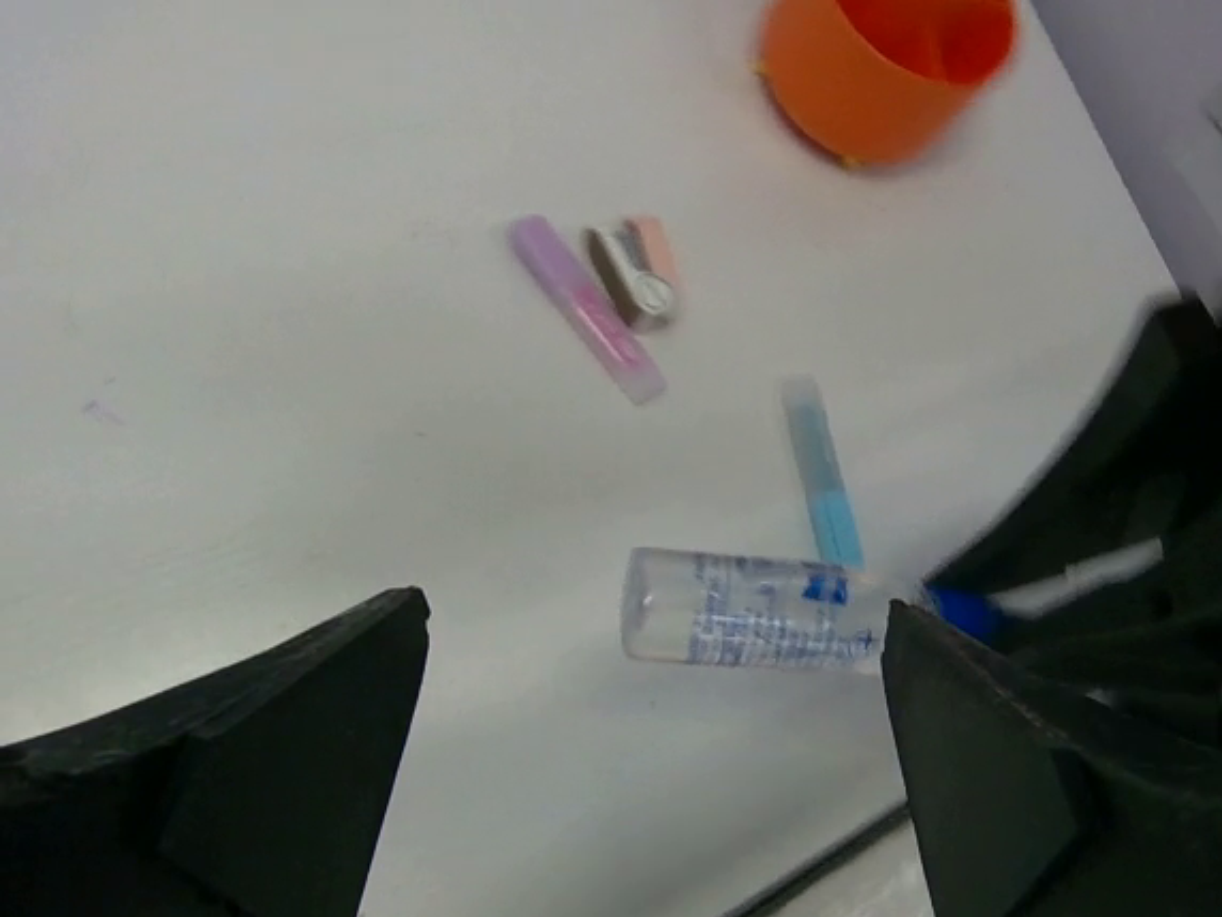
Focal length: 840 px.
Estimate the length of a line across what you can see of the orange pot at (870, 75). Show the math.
Real span ~ 13.6 cm
Edge pixels: (770, 82), (985, 82)
Span in the image = 985 - 770 = 215 px
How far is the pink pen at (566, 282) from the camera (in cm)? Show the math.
Real span ~ 11.7 cm
Edge pixels: (519, 221), (654, 395)
Span in the image = sqrt((654 - 519)**2 + (395 - 221)**2) = 220 px
Depth = focal length * real span / span in the image = 840 * 11.7 / 220 = 44.7 cm
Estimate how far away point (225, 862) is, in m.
0.09
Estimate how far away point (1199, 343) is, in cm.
18.3
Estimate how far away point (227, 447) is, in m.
0.38
